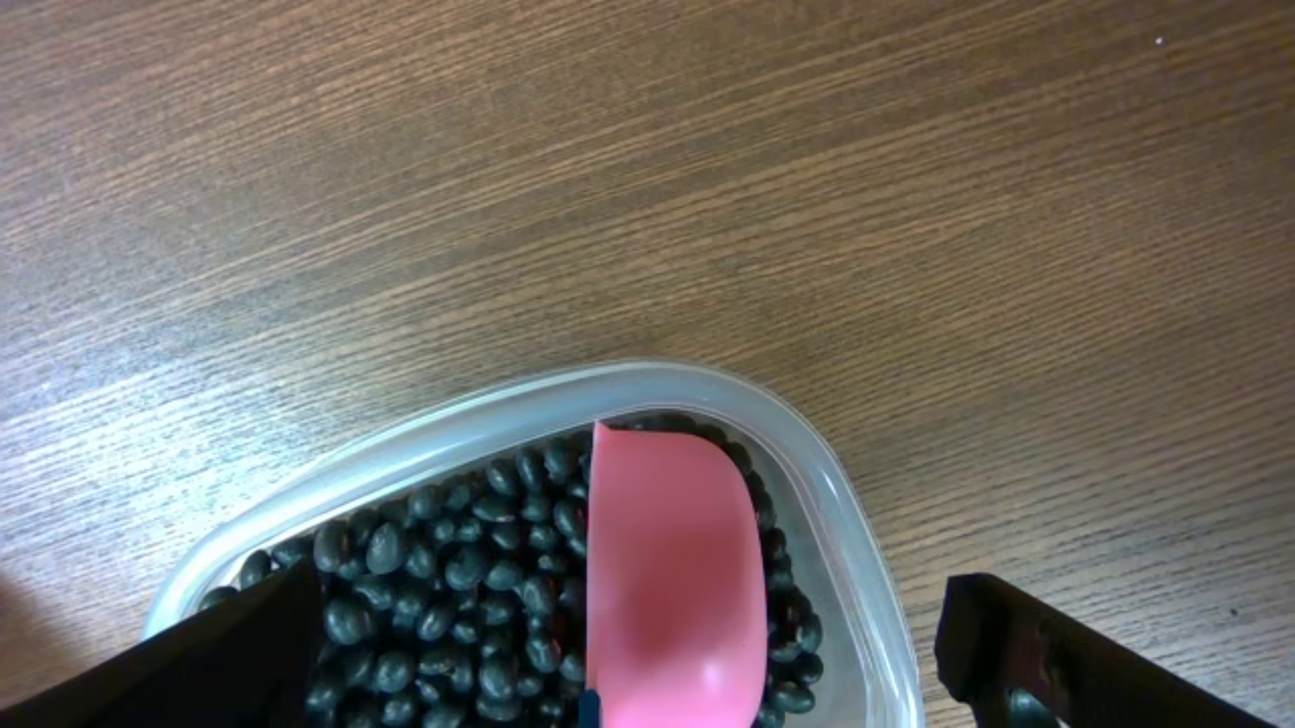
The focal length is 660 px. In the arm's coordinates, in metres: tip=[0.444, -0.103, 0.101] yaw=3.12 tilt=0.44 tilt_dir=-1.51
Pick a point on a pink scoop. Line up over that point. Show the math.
Pink scoop: at (680, 478)
Going straight down, the gripper lands at: (647, 544)
Error right in the image ≈ 0.007 m
Error up in the image ≈ 0.012 m
Image right, in the arm's axes = (cos(yaw), sin(yaw)) = (cos(3.12), sin(3.12)) = (-1.000, 0.022)
Image up, in the arm's axes = (-sin(yaw), cos(yaw)) = (-0.022, -1.000)
Move = error right × image right + error up × image up = 0.007 × (-1.000, 0.022) + 0.012 × (-0.022, -1.000) = (-0.007, -0.012) m
Goal = tip + move = (0.444, -0.103) + (-0.007, -0.012) = (0.437, -0.115) m
Length of the move = √((-0.007)² + (-0.012)²) = 0.014 m
Already lined up (within 0.02 m)? 0.014 < 0.02, so yes
